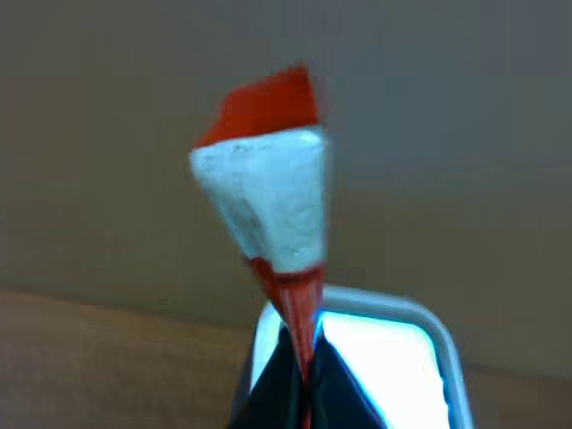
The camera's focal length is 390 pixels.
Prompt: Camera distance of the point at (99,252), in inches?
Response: About 8.5 in.

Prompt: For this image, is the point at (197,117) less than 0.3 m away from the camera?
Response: Yes

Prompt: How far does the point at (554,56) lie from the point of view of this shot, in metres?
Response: It's 0.159 m away.

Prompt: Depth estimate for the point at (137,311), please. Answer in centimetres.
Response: About 24.1 cm.

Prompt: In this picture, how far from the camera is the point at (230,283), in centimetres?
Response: Looks like 22.9 cm.

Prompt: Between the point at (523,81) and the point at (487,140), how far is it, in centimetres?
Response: About 2.9 cm, straight-line.

